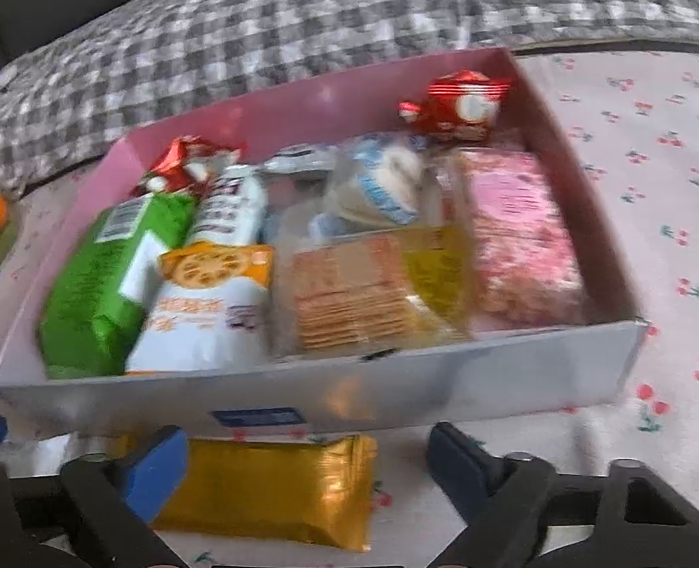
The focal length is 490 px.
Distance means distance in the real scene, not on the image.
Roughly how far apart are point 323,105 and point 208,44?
0.132 meters

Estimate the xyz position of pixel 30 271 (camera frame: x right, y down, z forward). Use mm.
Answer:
(-239, -13, 318)

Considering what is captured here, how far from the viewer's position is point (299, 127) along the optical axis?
292 mm

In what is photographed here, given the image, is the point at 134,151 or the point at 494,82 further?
the point at 134,151

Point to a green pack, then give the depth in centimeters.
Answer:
(96, 291), 19.2 centimeters

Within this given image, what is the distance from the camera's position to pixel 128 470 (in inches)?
3.61

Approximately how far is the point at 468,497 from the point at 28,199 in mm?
449

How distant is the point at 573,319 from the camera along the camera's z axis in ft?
0.459

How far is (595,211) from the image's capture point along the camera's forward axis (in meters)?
0.154

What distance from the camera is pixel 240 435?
17.4cm

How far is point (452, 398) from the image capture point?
14.9 centimetres

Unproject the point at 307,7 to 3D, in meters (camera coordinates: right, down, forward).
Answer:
(-0.027, -0.204, 0.324)

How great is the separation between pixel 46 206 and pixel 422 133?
32.0 centimetres

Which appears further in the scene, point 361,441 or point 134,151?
point 134,151

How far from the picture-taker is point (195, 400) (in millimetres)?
156

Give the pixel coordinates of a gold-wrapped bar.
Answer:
(268,487)

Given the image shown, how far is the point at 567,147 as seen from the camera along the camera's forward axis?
0.177 m

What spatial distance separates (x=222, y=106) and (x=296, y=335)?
0.199 meters

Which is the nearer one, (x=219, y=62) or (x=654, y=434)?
(x=654, y=434)
